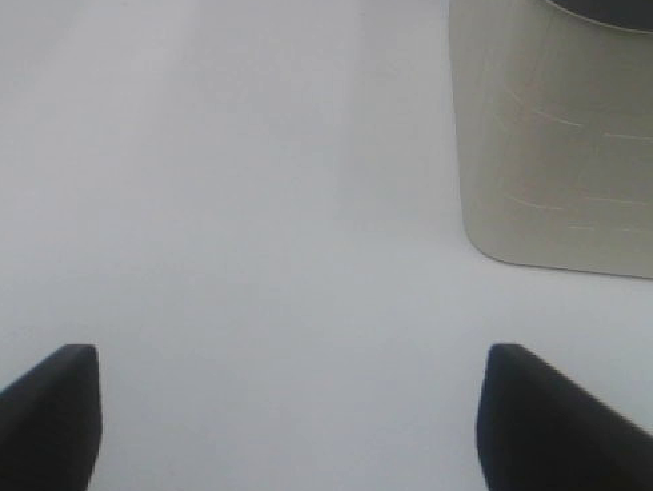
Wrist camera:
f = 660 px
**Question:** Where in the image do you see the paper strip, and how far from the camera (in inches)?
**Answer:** The camera can't see the paper strip from here.

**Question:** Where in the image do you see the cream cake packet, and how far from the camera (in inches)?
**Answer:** I can't see the cream cake packet here.

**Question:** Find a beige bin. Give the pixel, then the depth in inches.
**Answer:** [591, 122], 12.5 inches

